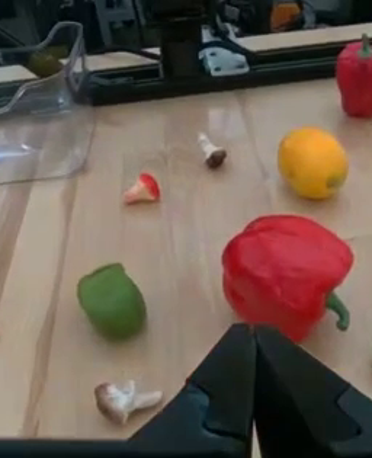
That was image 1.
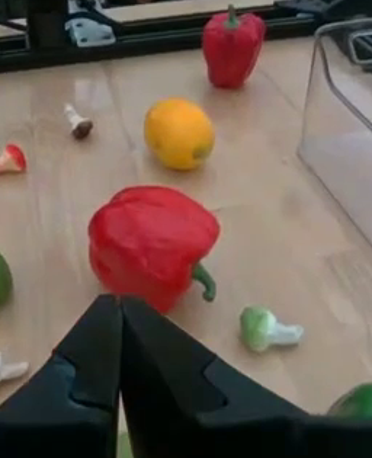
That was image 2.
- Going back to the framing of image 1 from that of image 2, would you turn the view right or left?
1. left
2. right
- 1.
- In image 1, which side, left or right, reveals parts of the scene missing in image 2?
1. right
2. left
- 2.
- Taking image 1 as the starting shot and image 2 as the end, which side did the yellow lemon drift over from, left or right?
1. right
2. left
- 1.
